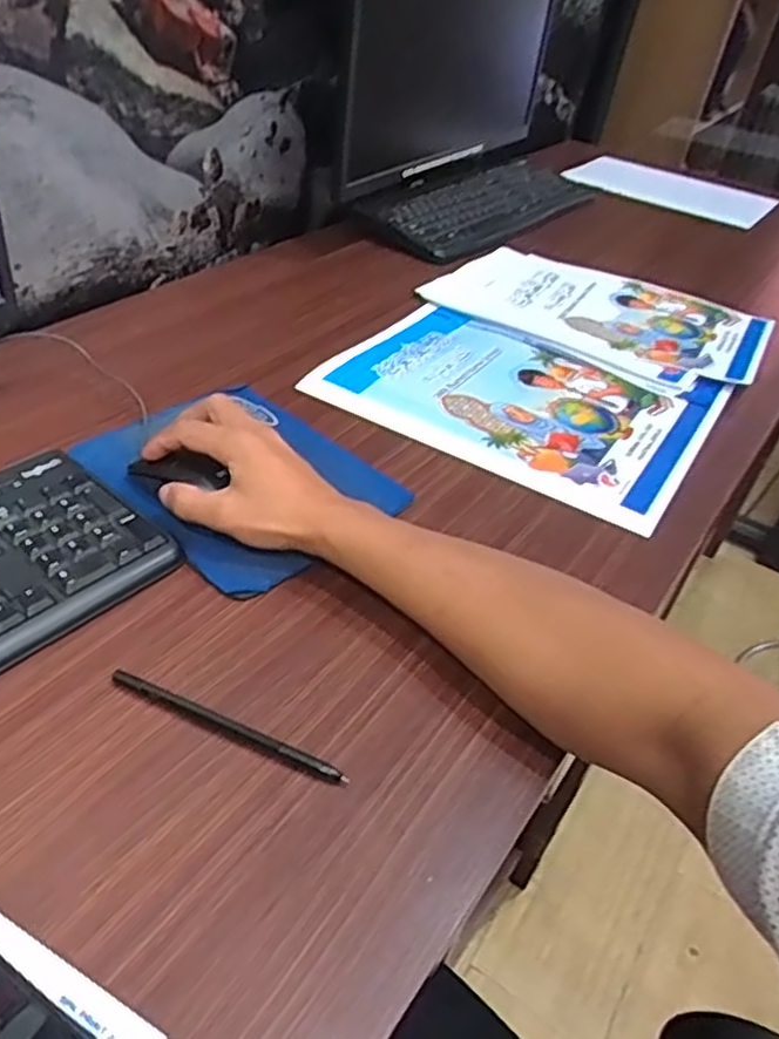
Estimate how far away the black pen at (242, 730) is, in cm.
40.7
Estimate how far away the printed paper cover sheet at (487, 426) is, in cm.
71.8
